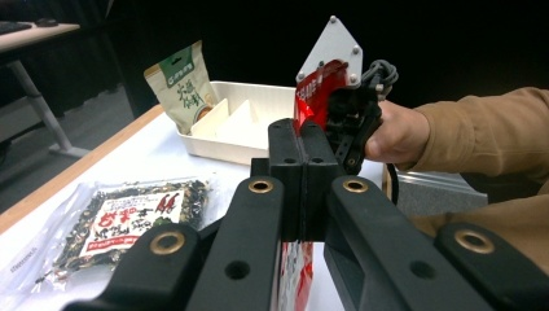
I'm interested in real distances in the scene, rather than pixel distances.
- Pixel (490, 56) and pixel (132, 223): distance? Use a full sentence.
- The distance of pixel (490, 56) from pixel (132, 223) is about 95.0 centimetres.
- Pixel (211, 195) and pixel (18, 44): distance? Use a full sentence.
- The distance of pixel (211, 195) from pixel (18, 44) is about 110.6 centimetres.
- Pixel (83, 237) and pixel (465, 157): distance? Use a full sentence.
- The distance of pixel (83, 237) from pixel (465, 157) is about 48.5 centimetres.
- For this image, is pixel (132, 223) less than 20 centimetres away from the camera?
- no
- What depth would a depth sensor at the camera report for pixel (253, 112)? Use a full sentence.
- The camera sees pixel (253, 112) at a depth of 57.0 centimetres.
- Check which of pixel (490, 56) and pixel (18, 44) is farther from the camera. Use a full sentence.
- Measured from the camera, the farther of pixel (490, 56) and pixel (18, 44) is pixel (18, 44).
